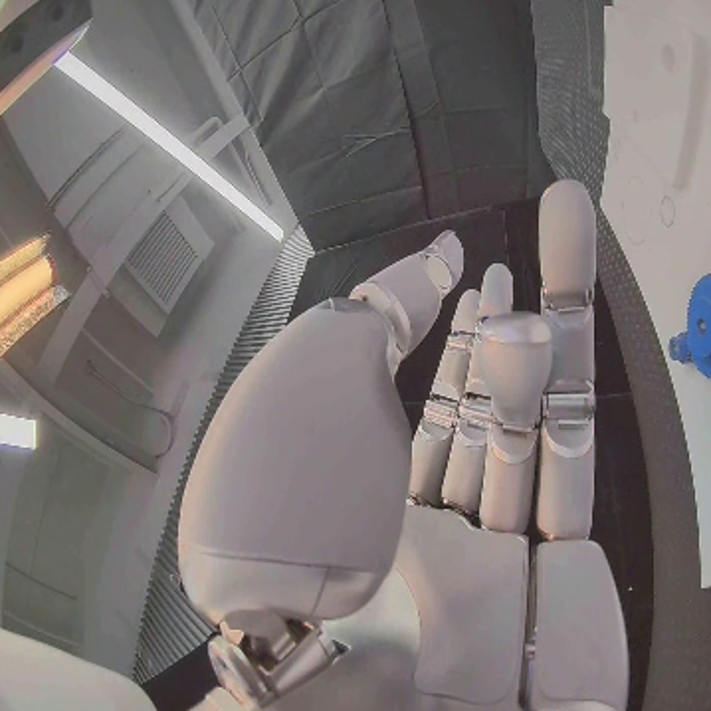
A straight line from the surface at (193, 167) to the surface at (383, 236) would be 1.11 m long.
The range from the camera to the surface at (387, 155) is 1.08 m.
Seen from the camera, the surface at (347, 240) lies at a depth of 1.46 m.
